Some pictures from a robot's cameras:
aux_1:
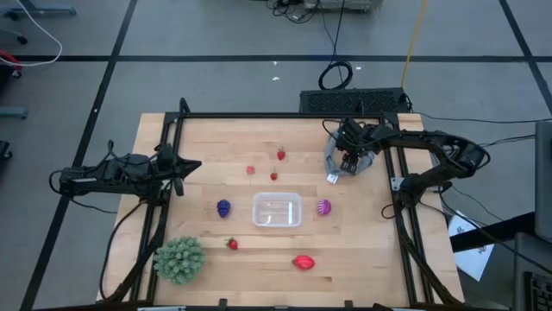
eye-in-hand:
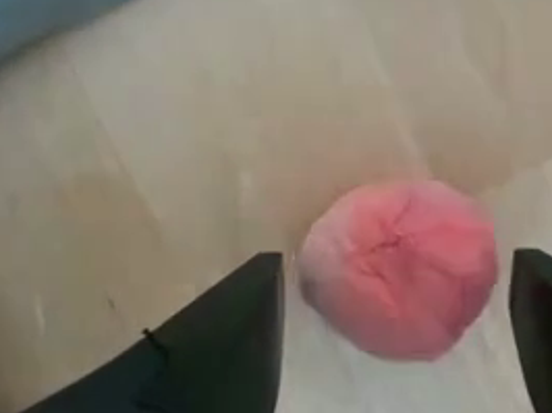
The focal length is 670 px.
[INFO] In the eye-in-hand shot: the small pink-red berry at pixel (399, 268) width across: 28 mm
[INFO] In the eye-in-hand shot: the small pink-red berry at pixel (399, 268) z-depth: 96 mm
